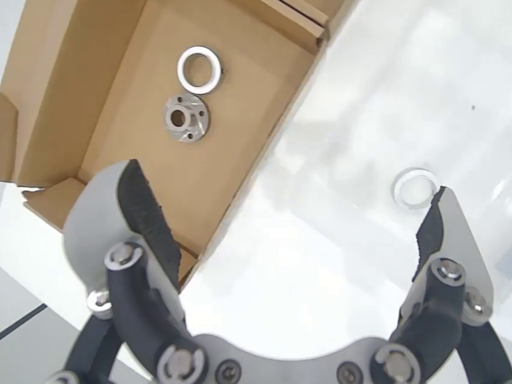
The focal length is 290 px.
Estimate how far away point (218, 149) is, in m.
0.333
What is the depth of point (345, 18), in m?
0.269
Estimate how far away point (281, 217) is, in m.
0.338
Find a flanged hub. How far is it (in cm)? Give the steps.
Position in the image: (188, 117)
Edges: (186, 93), (186, 142)
Size in the image = 142 - 93 = 49 px
True size: about 5.5 cm
Distance from the camera = focal length * true size / size in the image = 290 * 5.5 / 49 = 32.6 cm
